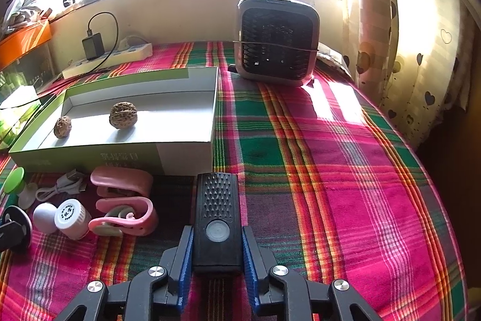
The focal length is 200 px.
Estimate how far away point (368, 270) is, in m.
0.10
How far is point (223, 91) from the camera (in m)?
0.26
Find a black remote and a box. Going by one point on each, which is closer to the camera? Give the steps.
Black remote: at (217, 220), depth ~ 11.3 cm
Box: at (184, 154), depth ~ 14.1 cm
Comparison: 11.3 < 14.1
Closer: black remote
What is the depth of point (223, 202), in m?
0.12
